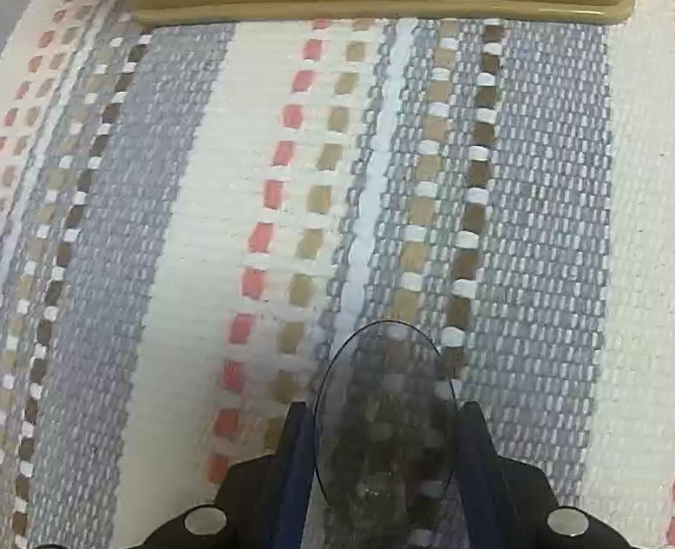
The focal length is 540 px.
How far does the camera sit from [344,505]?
0.420ft

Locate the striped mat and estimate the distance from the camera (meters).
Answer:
[563, 248], 0.135 meters

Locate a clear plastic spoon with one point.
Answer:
[384,423]

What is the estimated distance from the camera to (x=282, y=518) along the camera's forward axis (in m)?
0.083

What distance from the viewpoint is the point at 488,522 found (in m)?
0.081

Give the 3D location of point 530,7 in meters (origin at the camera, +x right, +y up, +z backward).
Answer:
(0.061, 0.088, -0.151)

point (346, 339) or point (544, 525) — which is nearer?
point (544, 525)

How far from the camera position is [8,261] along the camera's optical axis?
167 millimetres

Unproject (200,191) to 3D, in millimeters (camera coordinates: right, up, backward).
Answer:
(-42, 25, -158)

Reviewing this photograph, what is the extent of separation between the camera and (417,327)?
0.136 m

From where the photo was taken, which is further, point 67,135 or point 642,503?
point 67,135

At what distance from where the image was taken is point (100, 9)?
192 mm

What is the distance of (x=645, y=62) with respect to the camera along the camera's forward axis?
14.5 centimetres

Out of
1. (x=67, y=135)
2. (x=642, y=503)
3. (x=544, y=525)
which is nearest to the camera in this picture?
(x=544, y=525)

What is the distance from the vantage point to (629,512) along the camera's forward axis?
4.49 inches

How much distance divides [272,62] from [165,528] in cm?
14.2

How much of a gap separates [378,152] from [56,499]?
5.75 inches

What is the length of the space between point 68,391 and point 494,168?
144mm

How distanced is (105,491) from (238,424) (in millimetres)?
49
